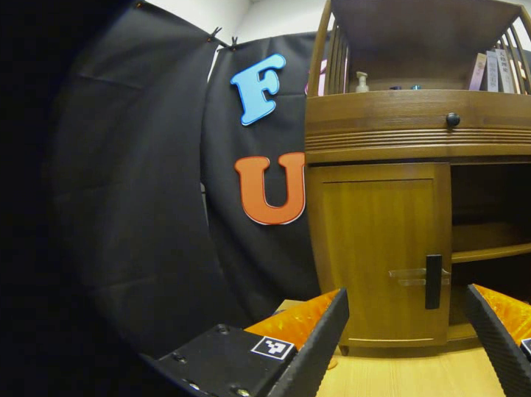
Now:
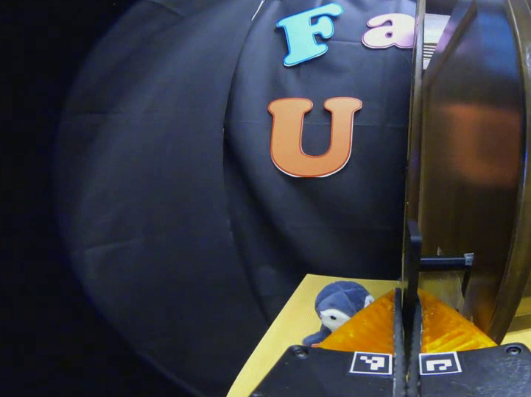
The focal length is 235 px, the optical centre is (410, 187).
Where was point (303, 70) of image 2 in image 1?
[258, 127]
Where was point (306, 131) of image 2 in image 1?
[267, 185]
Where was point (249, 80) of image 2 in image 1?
[215, 140]
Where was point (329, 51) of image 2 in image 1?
[277, 107]
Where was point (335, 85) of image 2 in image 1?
[286, 140]
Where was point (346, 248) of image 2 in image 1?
[313, 278]
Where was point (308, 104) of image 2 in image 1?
[266, 161]
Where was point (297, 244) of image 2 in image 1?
[273, 276]
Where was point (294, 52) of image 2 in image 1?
[249, 111]
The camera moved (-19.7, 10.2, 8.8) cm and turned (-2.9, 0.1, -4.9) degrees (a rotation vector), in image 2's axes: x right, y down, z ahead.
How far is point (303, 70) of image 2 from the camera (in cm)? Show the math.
Same point in image 1: (258, 127)
Lens distortion: too large to triangulate
Depth by eye ≈ 62.2 cm
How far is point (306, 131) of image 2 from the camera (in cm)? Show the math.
Same point in image 1: (267, 185)
Lens distortion: too large to triangulate
Depth by eye ≈ 65.0 cm
